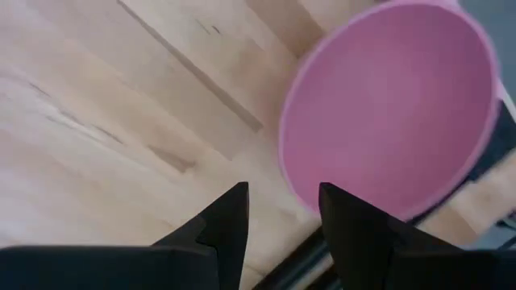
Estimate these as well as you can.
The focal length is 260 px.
Q1. left/right + up/down from the tool axis to the pink bowl at (387, 105)
In centimetres, please. Format: JSON Use signs: + is right and down.
A1. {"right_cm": 9, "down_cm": -1}

Q2. How far does the hand have to reach forward to get level with the pink bowl at (387, 105) (centimetres)? Format: JSON
A2. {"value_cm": 11}

